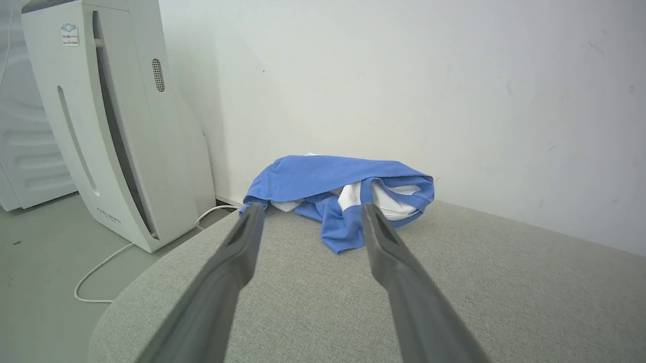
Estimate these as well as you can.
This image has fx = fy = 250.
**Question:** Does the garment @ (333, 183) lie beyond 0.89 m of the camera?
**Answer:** No

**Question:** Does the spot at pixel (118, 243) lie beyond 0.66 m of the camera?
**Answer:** Yes

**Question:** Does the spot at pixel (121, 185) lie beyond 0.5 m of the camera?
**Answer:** Yes

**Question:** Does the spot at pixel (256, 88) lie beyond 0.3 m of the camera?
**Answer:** Yes

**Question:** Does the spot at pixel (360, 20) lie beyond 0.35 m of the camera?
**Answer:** Yes

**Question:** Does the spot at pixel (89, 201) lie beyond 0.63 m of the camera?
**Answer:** Yes

